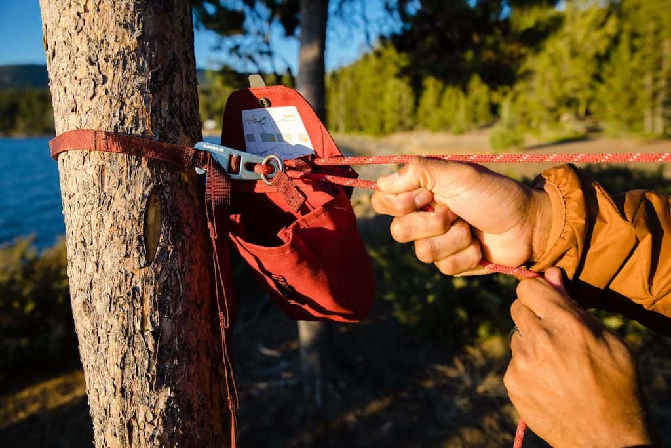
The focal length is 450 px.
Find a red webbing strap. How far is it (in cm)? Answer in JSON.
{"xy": [127, 146], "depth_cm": 30.0}
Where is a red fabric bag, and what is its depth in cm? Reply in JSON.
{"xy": [306, 235], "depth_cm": 33.7}
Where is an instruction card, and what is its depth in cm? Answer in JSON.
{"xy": [276, 132], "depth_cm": 36.6}
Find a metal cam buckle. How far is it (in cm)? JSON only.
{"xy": [244, 163], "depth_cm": 34.4}
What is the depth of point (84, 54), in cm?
29.9
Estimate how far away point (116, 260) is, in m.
0.309
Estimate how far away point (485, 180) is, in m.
0.342
